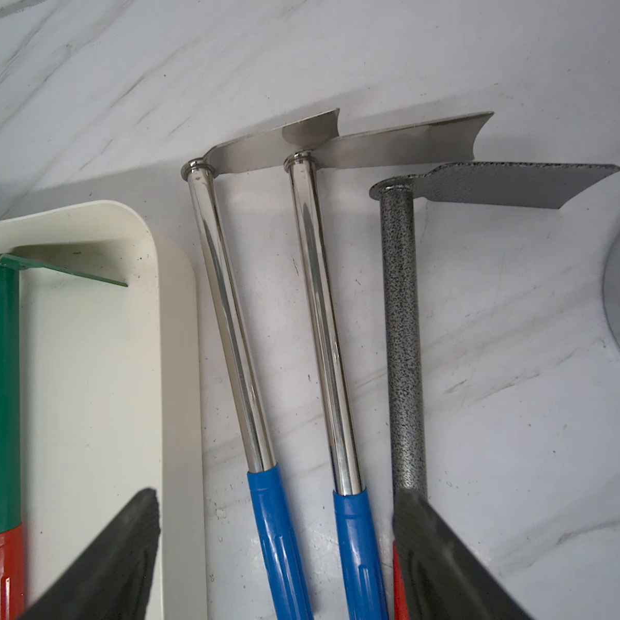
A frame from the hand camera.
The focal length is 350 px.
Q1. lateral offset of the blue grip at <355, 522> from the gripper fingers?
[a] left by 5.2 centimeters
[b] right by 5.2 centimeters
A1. [b] right by 5.2 centimeters

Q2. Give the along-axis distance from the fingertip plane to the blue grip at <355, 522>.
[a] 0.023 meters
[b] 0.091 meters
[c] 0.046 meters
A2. [b] 0.091 meters

